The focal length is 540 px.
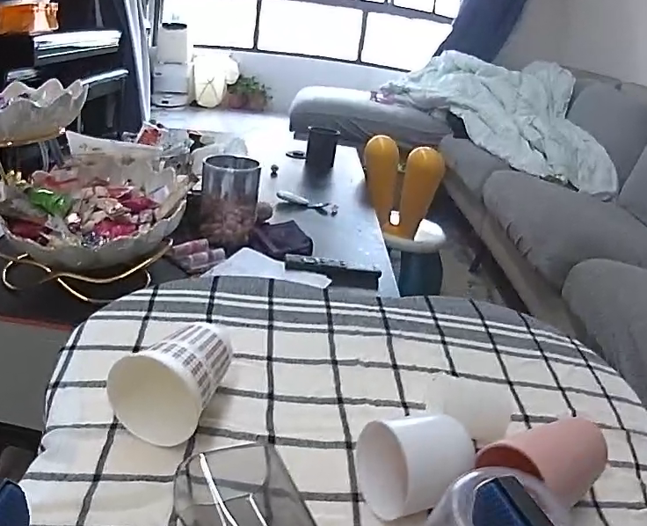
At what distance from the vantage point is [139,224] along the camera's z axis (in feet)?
2.461

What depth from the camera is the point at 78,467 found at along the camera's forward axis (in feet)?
1.089

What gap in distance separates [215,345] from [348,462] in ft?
0.453

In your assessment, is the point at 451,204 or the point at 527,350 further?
the point at 451,204

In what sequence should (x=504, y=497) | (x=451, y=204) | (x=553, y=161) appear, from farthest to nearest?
(x=451, y=204), (x=553, y=161), (x=504, y=497)

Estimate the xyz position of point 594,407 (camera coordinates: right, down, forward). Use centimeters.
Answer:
(28.9, 14.1, 50.2)

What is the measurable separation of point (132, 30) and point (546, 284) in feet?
9.610

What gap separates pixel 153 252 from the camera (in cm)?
71.8

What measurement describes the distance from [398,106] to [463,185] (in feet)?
2.536

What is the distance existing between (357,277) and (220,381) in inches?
19.70

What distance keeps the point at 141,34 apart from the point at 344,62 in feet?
6.511

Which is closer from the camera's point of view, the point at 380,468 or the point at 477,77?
the point at 380,468

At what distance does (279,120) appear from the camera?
4.204m

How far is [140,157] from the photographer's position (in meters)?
0.857

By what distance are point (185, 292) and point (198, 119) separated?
3.749m

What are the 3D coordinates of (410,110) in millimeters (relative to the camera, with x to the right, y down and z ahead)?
(457, -788, 2697)

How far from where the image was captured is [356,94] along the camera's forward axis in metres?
2.958

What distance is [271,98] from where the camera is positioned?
15.539 feet

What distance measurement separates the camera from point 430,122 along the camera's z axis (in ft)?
8.422

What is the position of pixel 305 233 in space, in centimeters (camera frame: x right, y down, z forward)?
(-3.4, -5.6, 103.6)

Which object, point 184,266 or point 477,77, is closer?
point 184,266

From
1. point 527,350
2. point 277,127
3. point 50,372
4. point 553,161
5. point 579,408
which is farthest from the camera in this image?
point 277,127

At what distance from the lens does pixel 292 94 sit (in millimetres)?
4738
